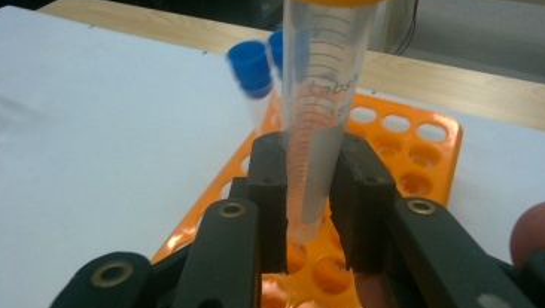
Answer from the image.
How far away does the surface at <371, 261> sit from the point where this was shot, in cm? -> 7.8
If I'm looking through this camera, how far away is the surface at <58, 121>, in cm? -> 32.6
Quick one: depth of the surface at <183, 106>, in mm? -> 322
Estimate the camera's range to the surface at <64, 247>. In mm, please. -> 228
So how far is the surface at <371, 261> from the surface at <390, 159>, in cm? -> 12.2
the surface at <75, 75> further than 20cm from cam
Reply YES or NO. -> YES
